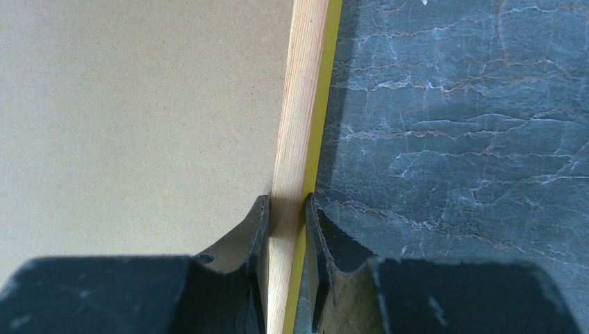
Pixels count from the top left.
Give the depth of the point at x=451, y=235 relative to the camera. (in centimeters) Approx. 13.2 cm.
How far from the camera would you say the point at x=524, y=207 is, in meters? Approx. 0.120 m.
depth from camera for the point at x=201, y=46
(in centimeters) Approx. 15.6 cm.
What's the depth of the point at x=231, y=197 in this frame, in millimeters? Approx. 165 mm.
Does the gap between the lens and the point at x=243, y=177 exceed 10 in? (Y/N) N.
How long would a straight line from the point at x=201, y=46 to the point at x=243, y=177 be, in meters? Approx. 0.072 m.
